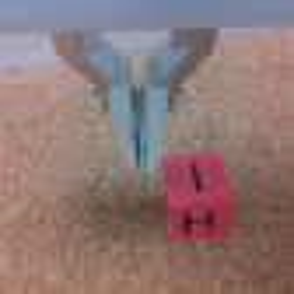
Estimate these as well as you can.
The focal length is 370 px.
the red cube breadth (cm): 3.4
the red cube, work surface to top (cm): 3.6
